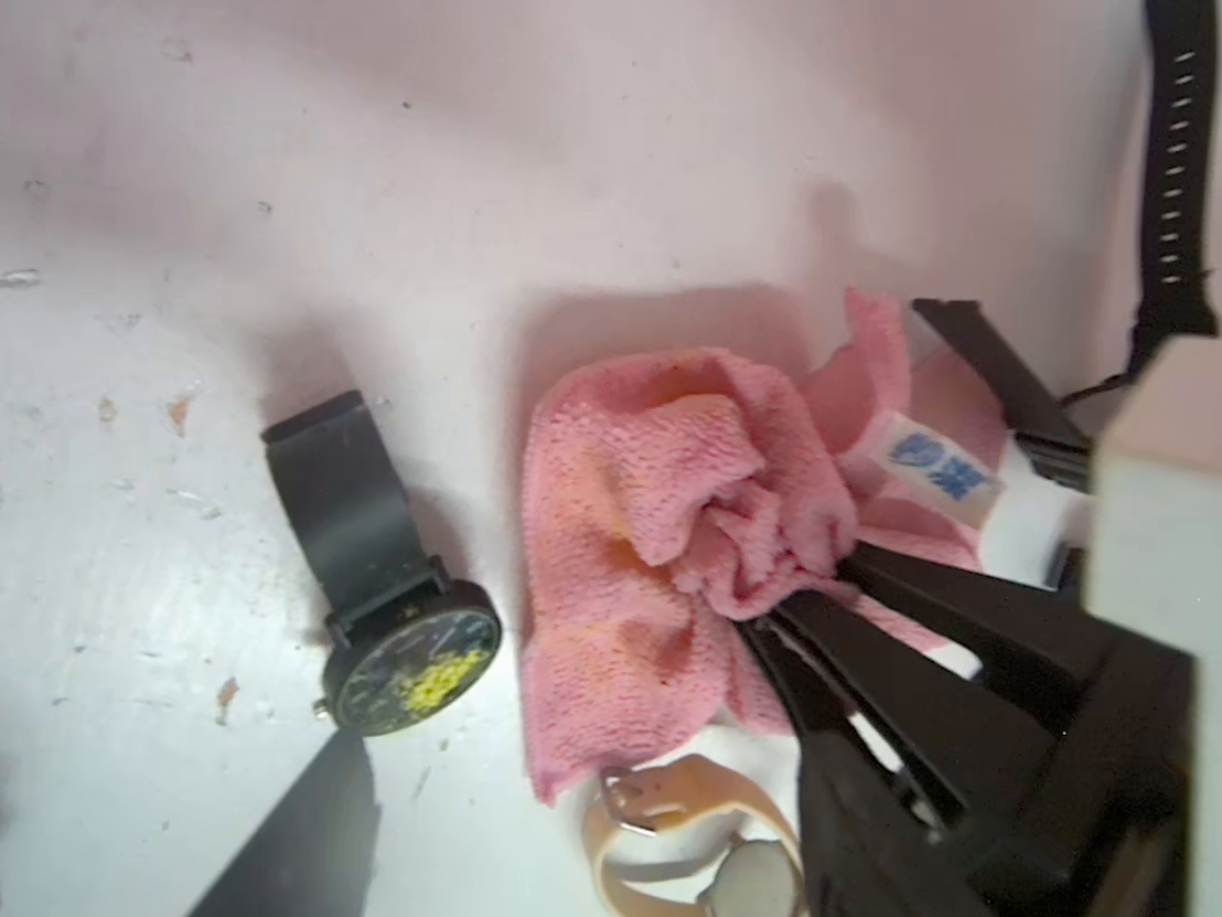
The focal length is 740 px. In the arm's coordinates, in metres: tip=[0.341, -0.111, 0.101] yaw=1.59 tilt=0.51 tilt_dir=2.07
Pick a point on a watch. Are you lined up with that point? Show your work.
Watch: pixel (416, 626)
Going straight down, the gripper lands at: (412, 504)
Offset right in the picture ~ -0.005 m
Offset up in the picture ~ -0.017 m
Picture right, in the arm's axes = (cos(yaw), sin(yaw)) = (cos(1.59), sin(1.59)) = (-0.019, 1.000)
Picture up, in the arm's axes = (-sin(yaw), cos(yaw)) = (-1.000, -0.019)
Move = offset right * picture right + offset up * picture up = -0.005 * (-0.019, 1.000) + (-0.017) * (-1.000, -0.019) = (0.017, -0.005) m
New position = tip + move = (0.341, -0.111) + (0.017, -0.005) = (0.358, -0.116) m
Distance to move = sqrt(0.017**2 + (-0.005)**2) = 0.018 m
Lined up (within 0.02 m)? 0.018 < 0.02, so yes
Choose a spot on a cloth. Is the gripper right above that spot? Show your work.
Cloth: pixel (703, 479)
Going straight down, the gripper lands at: (412, 504)
Offset right in the picture ~ 0.061 m
Offset up in the picture ~ 0.004 m
Picture right, in the arm's axes = (cos(yaw), sin(yaw)) = (cos(1.59), sin(1.59)) = (-0.019, 1.000)
Picture up, in the arm's axes = (-sin(yaw), cos(yaw)) = (-1.000, -0.019)
Move = offset right * picture right + offset up * picture up = 0.061 * (-0.019, 1.000) + 0.004 * (-1.000, -0.019) = (-0.005, 0.061) m
New position = tip + move = (0.341, -0.111) + (-0.005, 0.061) = (0.336, -0.050) m
Distance to move = sqrt((-0.005)**2 + 0.061**2) = 0.061 m
Lined up (within 0.02 m)? 0.061 >= 0.02, so no
